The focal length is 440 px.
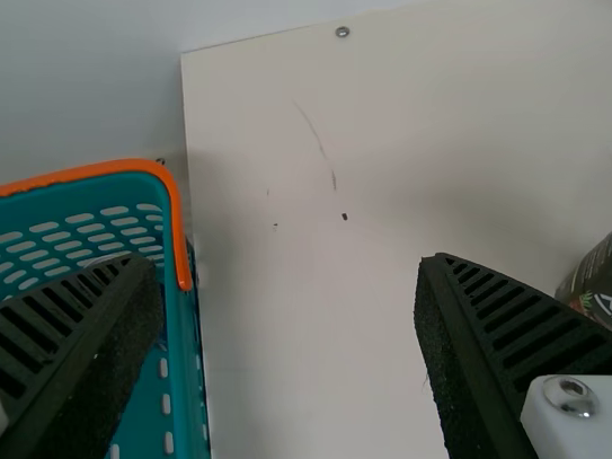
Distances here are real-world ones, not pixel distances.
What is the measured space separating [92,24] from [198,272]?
26.2cm

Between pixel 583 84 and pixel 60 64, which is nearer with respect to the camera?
pixel 583 84

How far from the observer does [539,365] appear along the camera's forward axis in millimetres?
77

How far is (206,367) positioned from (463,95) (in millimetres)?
324

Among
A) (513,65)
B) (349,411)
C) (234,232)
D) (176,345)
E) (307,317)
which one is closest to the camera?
(176,345)

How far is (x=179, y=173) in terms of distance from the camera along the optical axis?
588mm

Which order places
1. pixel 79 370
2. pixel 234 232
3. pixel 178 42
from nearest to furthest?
1. pixel 79 370
2. pixel 234 232
3. pixel 178 42

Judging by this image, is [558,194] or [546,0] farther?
[546,0]

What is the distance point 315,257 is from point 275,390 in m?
0.105

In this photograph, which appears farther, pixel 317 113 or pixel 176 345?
pixel 317 113

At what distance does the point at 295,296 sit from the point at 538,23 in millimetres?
359

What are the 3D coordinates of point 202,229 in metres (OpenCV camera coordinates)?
(-0.088, 0.000, 0.379)

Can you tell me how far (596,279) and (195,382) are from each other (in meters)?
0.259

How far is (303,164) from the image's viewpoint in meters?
0.393

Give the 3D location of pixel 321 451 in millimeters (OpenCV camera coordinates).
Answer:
(11, 152, 301)

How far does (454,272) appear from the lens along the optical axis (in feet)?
0.362

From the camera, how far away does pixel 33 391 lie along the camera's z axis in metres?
0.073

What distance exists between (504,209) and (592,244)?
2.75 inches

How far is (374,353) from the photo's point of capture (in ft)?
1.056

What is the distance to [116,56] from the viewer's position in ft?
1.486

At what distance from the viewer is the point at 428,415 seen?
0.301m

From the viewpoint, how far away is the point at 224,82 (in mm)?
440

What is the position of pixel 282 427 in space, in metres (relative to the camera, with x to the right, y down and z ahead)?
(-0.017, 0.139, 0.310)
